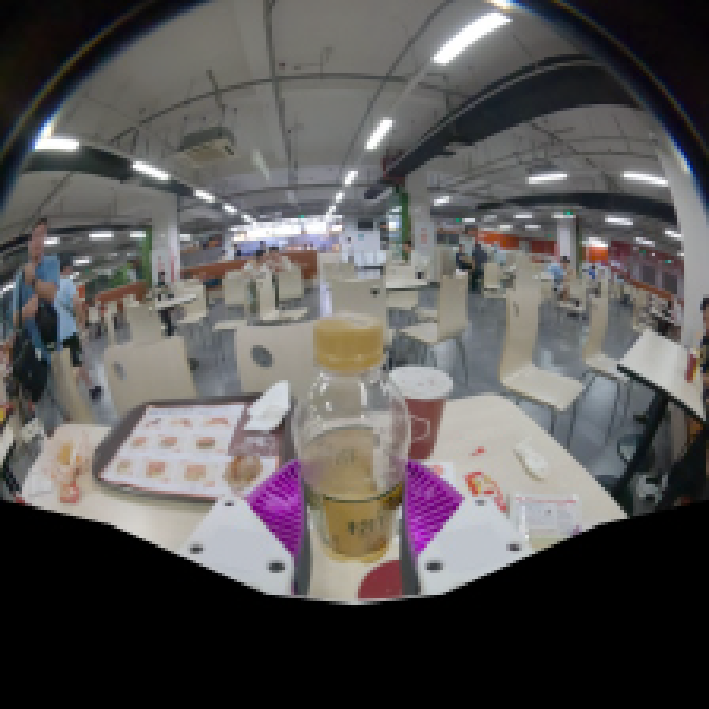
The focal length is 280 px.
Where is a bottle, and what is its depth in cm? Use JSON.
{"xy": [352, 428], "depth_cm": 9.5}
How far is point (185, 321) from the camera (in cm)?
294.5
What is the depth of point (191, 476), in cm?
33.8
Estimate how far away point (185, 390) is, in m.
0.685
